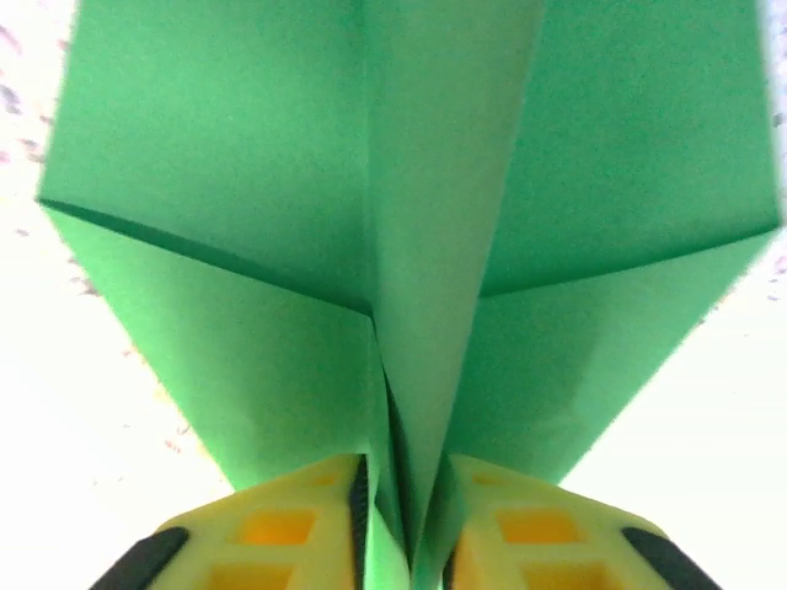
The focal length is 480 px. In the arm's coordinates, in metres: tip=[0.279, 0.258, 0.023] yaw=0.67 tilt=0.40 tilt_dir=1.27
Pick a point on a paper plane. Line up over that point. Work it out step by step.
Paper plane: pixel (235, 172)
Going straight down, the gripper lands at: (402, 478)
Offset right in the image ≈ -0.025 m
Offset up in the image ≈ 0.058 m
Image right, in the arm's axes = (cos(yaw), sin(yaw)) = (cos(0.67), sin(0.67)) = (0.784, 0.621)
Image up, in the arm's axes = (-sin(yaw), cos(yaw)) = (-0.621, 0.784)
Move = offset right × image right + offset up × image up = -0.025 × (0.784, 0.621) + 0.058 × (-0.621, 0.784) = (-0.056, 0.030) m
Goal = tip + move = (0.279, 0.258) + (-0.056, 0.030) = (0.223, 0.288) m
Distance to move = √((-0.056)² + 0.030²) = 0.064 m
Lined up before moving (within 0.02 m)? 0.064 ≥ 0.02, so no
